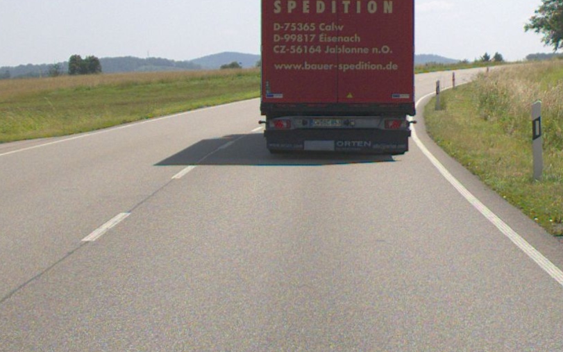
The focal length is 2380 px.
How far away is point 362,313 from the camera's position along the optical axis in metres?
14.9

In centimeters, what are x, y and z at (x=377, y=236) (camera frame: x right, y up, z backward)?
(87, -54, -2160)

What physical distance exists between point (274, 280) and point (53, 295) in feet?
6.36

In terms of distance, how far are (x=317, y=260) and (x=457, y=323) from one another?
14.9ft

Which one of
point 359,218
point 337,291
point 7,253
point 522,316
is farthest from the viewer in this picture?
point 359,218

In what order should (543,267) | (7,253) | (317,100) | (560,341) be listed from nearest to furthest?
1. (560,341)
2. (543,267)
3. (7,253)
4. (317,100)

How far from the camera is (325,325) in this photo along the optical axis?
46.6 ft

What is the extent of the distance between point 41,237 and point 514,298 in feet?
21.1

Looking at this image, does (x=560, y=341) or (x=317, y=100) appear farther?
(x=317, y=100)

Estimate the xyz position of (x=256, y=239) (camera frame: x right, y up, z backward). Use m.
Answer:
(-0.22, -0.57, -21.24)

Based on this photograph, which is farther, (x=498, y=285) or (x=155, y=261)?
(x=155, y=261)

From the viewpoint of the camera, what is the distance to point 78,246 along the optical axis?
2033 cm

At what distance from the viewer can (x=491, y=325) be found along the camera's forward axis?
14297 mm

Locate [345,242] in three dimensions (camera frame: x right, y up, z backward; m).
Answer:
(0.55, -0.57, -20.63)

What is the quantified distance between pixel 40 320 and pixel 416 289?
327 centimetres

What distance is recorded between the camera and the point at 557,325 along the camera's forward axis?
14.4 meters

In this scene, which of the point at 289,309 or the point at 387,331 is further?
the point at 289,309

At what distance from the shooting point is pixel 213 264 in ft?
60.9

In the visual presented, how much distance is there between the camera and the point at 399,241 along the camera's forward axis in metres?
21.1

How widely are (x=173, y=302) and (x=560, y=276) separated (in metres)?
3.51

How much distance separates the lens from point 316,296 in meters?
16.0

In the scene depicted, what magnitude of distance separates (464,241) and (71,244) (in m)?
3.50

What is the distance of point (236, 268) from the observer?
59.5 feet
